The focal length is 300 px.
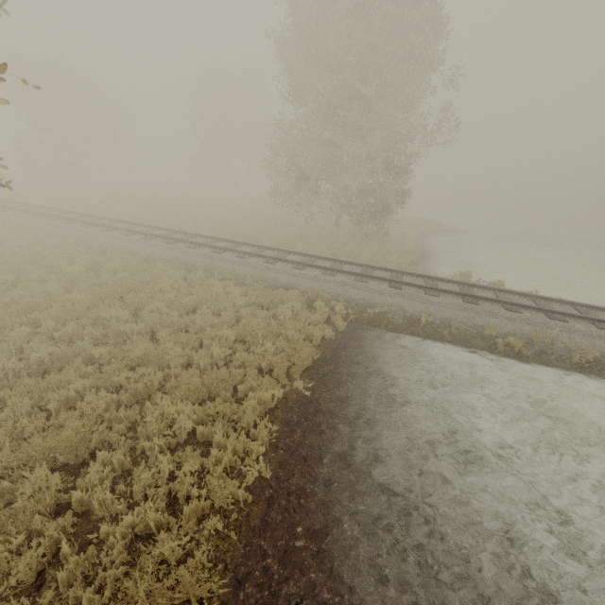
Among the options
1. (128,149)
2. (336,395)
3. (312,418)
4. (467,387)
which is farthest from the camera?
(128,149)

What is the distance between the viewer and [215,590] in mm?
3465

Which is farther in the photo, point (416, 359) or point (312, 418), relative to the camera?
point (416, 359)

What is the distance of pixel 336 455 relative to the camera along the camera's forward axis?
18.6 ft

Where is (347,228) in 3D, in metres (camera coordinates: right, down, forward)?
(3.56, -5.89, 24.02)

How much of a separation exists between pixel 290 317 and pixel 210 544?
21.9ft

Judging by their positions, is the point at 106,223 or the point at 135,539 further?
the point at 106,223

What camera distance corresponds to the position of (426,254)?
21.4 metres

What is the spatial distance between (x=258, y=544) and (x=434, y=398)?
17.0ft

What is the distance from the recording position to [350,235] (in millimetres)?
22625

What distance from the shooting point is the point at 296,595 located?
3.75 metres

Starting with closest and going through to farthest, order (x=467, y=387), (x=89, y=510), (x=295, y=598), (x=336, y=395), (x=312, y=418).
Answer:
1. (x=295, y=598)
2. (x=89, y=510)
3. (x=312, y=418)
4. (x=336, y=395)
5. (x=467, y=387)

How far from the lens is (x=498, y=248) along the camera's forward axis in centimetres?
2689

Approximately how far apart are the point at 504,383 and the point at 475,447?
3.13 meters

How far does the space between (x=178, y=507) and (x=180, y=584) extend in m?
1.26

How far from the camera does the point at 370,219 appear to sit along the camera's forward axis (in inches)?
795

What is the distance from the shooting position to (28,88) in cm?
2783

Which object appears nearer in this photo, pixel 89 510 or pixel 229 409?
pixel 89 510

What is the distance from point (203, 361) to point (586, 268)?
29.3m

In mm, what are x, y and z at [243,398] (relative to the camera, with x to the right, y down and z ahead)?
(-1315, 2135, 6730)

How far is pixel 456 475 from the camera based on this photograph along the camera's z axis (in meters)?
5.58
